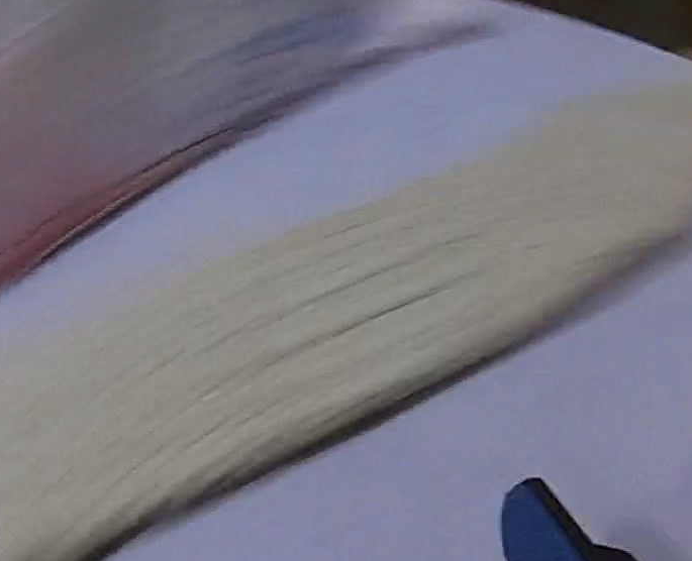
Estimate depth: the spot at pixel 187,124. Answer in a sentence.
The range from the camera to the spot at pixel 187,124 is 367mm.
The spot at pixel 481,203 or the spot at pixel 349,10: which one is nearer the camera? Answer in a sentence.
Comparing how far the spot at pixel 481,203 and the spot at pixel 349,10 are from the camera, the nearer is the spot at pixel 481,203.
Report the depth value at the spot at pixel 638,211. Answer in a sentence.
The distance from the camera to the spot at pixel 638,211 comes out to 249mm.
